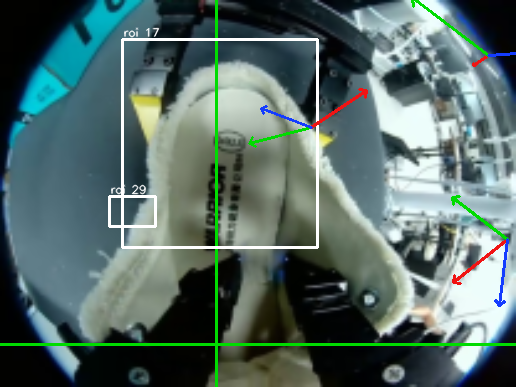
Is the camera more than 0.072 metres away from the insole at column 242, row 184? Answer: yes
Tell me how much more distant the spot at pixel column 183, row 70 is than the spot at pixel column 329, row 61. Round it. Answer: about 0.03 metres
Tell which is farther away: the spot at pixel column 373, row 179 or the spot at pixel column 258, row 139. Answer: the spot at pixel column 373, row 179
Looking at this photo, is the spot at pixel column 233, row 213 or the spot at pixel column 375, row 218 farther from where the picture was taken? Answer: the spot at pixel column 375, row 218
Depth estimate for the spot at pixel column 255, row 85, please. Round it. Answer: about 0.08 metres
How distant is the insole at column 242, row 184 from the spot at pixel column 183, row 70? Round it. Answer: about 0.11 metres
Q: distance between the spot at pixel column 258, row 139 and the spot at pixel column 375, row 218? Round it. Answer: about 0.16 metres
